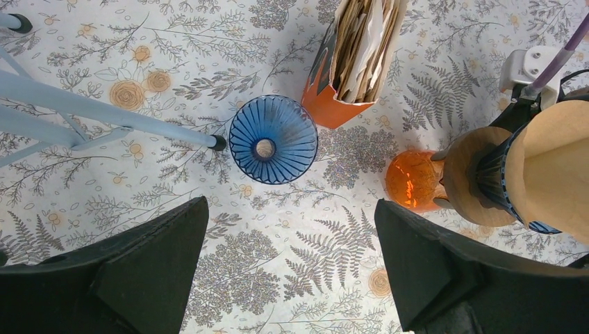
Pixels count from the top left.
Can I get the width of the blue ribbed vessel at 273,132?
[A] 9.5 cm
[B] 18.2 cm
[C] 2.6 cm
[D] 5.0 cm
A
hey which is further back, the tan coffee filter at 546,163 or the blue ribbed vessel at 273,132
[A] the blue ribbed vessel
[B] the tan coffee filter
A
